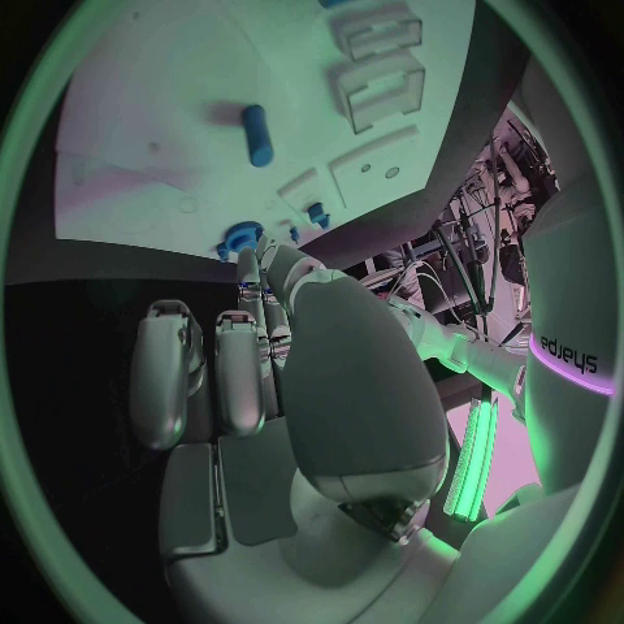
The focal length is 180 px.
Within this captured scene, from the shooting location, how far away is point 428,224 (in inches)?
19.48

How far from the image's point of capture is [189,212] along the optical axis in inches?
6.48

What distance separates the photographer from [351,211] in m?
0.30

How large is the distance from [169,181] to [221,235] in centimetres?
12.3

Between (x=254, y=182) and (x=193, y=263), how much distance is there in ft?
0.65

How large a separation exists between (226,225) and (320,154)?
5.71 inches

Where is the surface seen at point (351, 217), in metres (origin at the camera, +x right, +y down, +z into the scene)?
(0.085, -0.146, 0.323)

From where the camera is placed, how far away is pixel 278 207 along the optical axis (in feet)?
0.75

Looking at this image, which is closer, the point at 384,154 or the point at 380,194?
the point at 384,154

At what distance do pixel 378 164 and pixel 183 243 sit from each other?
28.3cm

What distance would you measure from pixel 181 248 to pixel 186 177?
127 millimetres

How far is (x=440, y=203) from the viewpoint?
35.8cm

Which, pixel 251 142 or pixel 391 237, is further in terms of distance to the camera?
pixel 391 237

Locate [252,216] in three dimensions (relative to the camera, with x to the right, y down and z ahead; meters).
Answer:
(-0.077, -0.105, 0.226)

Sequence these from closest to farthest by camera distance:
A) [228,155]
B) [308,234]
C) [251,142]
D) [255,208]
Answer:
1. [251,142]
2. [228,155]
3. [255,208]
4. [308,234]

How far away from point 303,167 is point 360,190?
0.354 feet

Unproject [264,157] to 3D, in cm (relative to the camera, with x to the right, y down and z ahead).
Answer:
(-2.7, -7.7, 9.3)

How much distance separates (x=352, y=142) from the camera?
0.15 meters

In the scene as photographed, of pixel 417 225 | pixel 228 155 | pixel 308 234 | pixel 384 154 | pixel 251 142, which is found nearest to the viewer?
pixel 251 142

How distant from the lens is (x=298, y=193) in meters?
0.21

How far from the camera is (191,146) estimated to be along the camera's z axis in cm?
9.7

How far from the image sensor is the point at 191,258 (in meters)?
0.27

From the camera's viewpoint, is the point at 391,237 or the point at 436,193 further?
the point at 391,237
